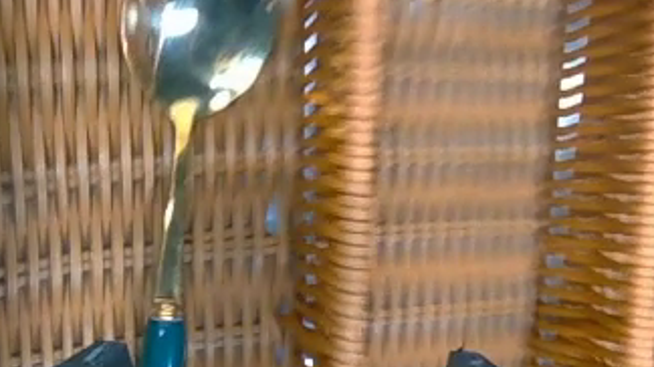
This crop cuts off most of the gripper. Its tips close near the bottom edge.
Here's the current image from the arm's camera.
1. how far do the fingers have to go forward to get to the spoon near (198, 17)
8.6 centimeters
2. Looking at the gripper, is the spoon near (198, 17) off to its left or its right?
Left
